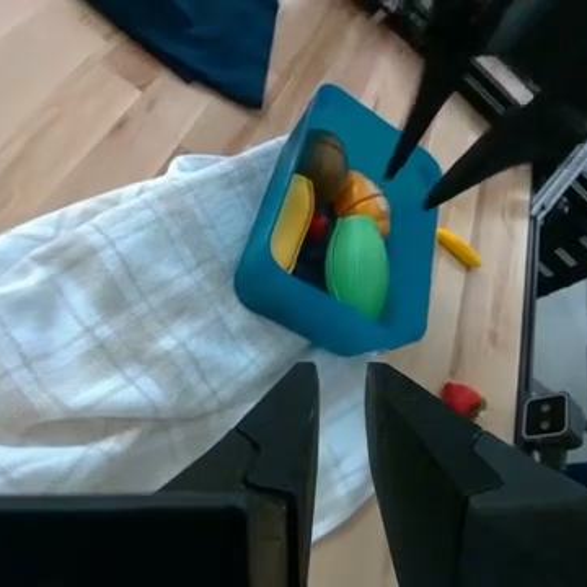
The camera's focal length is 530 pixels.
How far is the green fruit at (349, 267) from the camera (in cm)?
39.3
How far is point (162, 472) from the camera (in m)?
0.304
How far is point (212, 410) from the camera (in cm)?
32.7
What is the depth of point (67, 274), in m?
0.294
